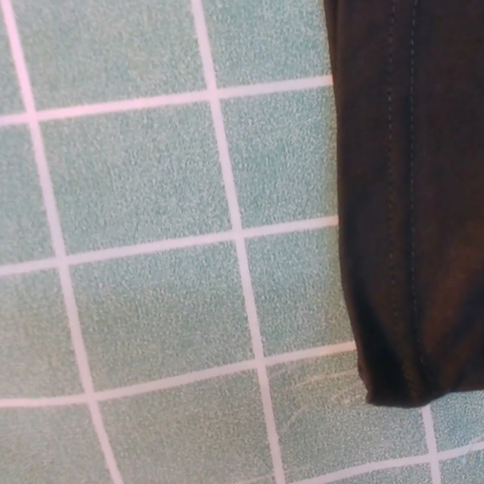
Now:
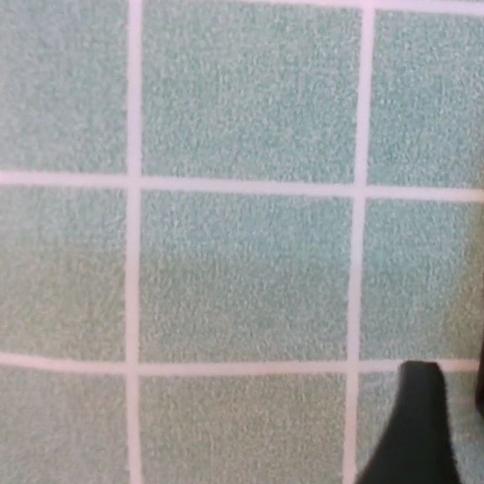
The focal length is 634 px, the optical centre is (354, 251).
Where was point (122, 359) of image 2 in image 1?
[81, 391]
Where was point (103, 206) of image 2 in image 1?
[42, 283]
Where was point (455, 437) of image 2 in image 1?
[349, 400]
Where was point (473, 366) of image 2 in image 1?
[353, 346]
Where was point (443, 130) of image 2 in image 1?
[291, 178]
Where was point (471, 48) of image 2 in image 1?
[299, 114]
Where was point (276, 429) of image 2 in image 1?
[212, 419]
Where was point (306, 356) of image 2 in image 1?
[222, 362]
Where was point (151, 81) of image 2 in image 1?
[59, 184]
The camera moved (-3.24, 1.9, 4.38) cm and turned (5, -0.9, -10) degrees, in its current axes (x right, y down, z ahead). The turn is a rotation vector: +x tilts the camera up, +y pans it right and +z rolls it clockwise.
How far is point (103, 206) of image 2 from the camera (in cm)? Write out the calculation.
In image 1: (42, 283)
Lens distortion: small
With the camera's turn undone = (42, 283) rotated by (-5, 0.9, 10) degrees = (47, 284)
Shift in y = 284 - 206 = 78 px
Pixels from centre = 284 - 251 = 33 px
Depth = (focal length * move down - pixels from centre * move ahead) / shift = (634 * 1.9 - 33 * 4.38) / 78 = (1204.6 - 144.54) / 78 = 1060.06 / 78 = 13.6 cm
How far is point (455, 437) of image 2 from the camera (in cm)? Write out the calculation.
In image 1: (349, 400)
Lens distortion: small
With the camera's turn undone = (349, 400) rotated by (-5, 0.9, 10) degrees = (328, 457)
Shift in x = 328 - 455 = -127 px
Pixels from centre = 328 - 354 = -26 px
Depth = (focal length * move right - pixels from centre * move ahead) / shift = (634 * (-3.24) - (-26) * 4.38) / (-127) = (-2054.16 - (-113.88)) / (-127) = -1940.28 / (-127) = 15.3 cm
